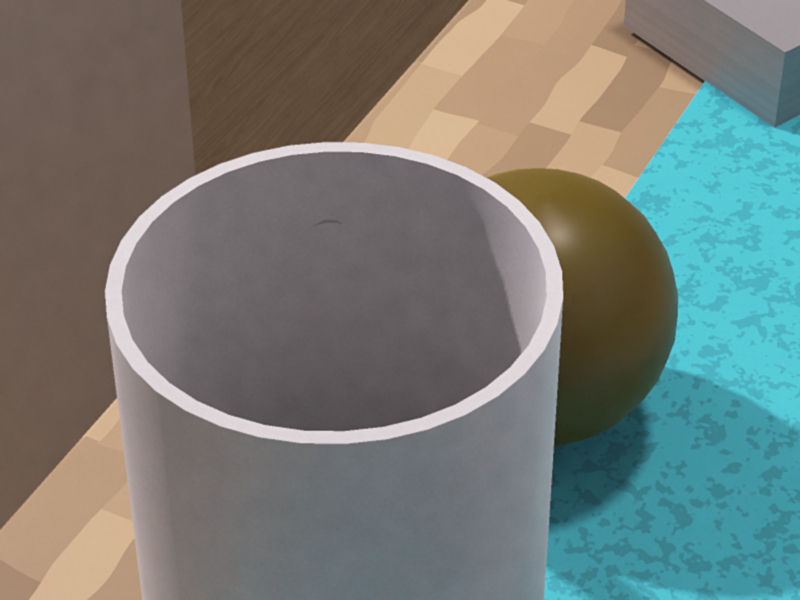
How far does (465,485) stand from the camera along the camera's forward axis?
0.391 m

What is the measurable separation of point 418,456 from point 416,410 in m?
0.099

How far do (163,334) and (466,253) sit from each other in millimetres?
64

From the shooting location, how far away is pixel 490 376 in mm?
456

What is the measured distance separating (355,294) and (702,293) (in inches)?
5.65

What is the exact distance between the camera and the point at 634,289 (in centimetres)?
49.3

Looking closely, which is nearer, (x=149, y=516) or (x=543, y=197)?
(x=149, y=516)

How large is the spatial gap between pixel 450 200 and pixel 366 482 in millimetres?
77

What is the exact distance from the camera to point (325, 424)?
486 mm

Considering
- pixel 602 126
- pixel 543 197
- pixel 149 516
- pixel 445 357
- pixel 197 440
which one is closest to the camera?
pixel 197 440

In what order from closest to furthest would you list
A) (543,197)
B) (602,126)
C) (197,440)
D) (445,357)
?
(197,440)
(445,357)
(543,197)
(602,126)

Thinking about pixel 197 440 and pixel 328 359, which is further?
pixel 328 359

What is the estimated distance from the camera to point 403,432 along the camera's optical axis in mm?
376

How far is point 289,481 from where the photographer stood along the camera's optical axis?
381mm

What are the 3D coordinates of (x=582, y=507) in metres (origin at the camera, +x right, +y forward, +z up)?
(0.043, 0.516, -0.049)

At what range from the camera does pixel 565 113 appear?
2.088ft

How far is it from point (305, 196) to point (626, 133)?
207 millimetres

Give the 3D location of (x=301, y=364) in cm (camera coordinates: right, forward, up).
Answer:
(-2.1, 47.3, -1.4)

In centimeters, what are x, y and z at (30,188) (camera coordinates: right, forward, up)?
(-26.1, 153.0, 7.9)

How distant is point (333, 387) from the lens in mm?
479

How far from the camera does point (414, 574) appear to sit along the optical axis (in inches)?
15.76

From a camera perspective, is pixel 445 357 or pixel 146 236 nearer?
pixel 146 236

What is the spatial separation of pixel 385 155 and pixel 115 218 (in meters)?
1.224
